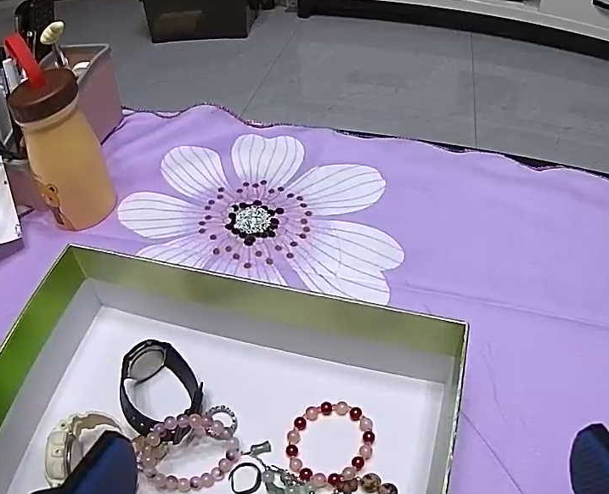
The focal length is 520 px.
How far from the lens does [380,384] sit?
343 mm

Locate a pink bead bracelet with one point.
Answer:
[187,454]

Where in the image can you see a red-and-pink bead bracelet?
(331, 441)

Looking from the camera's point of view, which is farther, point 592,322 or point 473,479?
point 592,322

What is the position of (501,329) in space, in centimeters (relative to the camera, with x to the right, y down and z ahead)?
(14.7, 6.1, 36.9)

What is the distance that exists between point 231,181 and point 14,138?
232 millimetres

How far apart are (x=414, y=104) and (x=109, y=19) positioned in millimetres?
1406

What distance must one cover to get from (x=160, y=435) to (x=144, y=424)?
0.045 ft

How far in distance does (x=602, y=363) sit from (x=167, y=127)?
484 mm

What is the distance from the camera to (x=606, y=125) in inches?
53.40

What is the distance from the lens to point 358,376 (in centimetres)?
34.7

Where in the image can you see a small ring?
(244, 479)

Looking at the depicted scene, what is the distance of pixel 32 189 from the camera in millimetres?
460

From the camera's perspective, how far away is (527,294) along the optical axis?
1.283ft

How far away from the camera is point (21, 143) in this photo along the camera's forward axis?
44.8cm

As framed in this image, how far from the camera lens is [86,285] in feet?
1.22

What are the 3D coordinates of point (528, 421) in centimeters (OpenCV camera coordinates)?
(15.1, 11.8, 31.7)

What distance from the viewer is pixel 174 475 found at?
1.002ft

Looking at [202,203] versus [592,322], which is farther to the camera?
[202,203]

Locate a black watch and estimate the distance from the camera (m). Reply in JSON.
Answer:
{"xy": [153, 382], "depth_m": 0.352}

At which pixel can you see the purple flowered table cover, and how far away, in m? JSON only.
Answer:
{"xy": [577, 276], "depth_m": 0.400}

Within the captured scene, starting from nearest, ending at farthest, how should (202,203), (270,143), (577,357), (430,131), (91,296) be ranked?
(577,357)
(91,296)
(202,203)
(270,143)
(430,131)
